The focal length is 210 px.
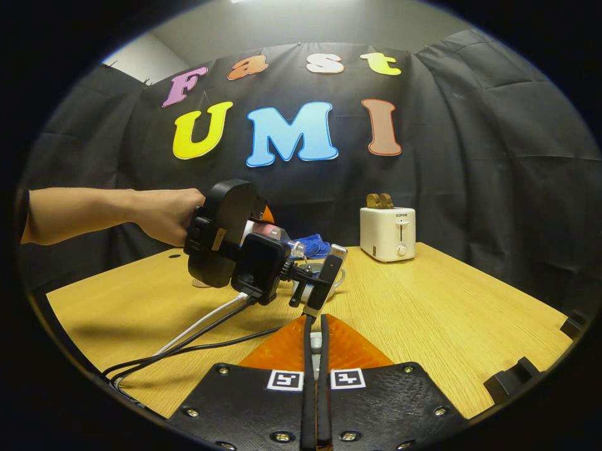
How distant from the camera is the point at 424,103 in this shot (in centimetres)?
63.0

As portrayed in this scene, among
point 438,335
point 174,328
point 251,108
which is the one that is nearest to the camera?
point 438,335

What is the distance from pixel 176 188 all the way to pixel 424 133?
3.685ft

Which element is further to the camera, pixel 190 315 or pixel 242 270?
pixel 190 315

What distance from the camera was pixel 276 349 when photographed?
0.092 metres

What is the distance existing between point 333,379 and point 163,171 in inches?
39.97

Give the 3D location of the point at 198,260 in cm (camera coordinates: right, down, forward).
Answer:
(-10.1, 3.8, 17.6)

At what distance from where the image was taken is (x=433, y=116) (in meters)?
0.621

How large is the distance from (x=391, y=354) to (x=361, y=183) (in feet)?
2.186

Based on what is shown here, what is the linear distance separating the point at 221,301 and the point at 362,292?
284mm

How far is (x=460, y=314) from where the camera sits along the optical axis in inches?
8.44

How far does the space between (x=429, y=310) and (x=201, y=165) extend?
91.5cm

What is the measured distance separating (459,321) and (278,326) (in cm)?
28.3

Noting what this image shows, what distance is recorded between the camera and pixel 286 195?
0.743 meters

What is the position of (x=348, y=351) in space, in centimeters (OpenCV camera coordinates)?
(2.5, 7.7, 8.6)

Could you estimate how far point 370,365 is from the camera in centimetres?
7.0

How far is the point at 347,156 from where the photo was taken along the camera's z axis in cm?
71.2

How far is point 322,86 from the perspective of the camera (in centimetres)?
68.1

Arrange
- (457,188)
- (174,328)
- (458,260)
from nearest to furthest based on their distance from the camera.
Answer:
(174,328), (458,260), (457,188)

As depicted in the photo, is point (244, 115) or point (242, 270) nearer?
point (242, 270)

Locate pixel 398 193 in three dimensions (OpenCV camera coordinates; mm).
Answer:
(385, -146, 722)

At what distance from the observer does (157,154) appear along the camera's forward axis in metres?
0.731
